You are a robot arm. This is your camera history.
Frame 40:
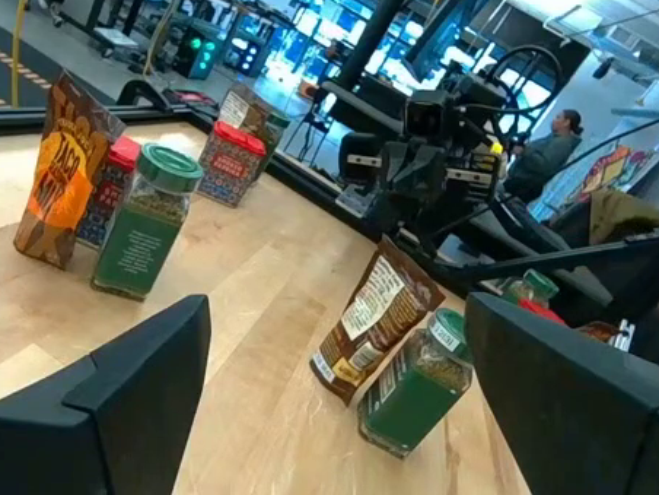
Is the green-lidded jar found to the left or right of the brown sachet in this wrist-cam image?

left

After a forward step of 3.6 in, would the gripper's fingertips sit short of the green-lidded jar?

yes

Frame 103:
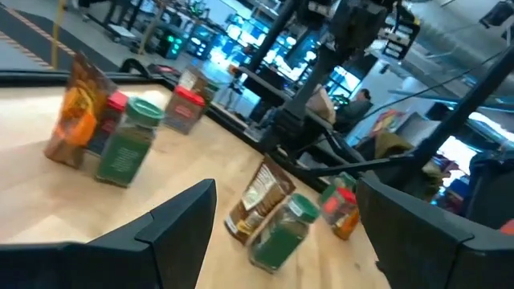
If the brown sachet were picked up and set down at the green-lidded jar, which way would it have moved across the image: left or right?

left

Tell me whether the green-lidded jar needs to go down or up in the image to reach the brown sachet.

down

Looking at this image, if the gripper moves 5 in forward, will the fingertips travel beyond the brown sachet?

no

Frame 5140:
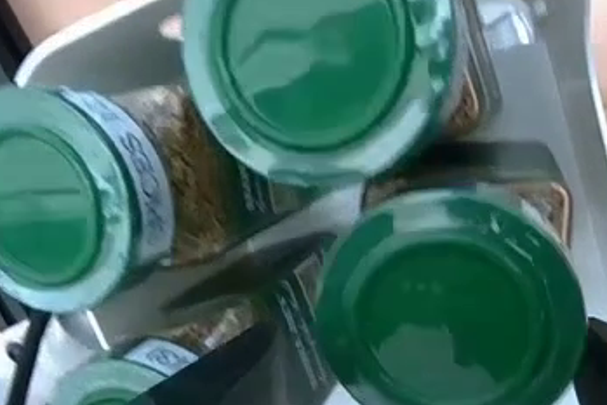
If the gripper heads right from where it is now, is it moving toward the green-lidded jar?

no

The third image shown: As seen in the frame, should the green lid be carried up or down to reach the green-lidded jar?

up

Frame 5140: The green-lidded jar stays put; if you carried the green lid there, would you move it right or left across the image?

left

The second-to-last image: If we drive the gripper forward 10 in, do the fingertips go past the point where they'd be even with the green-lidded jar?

yes

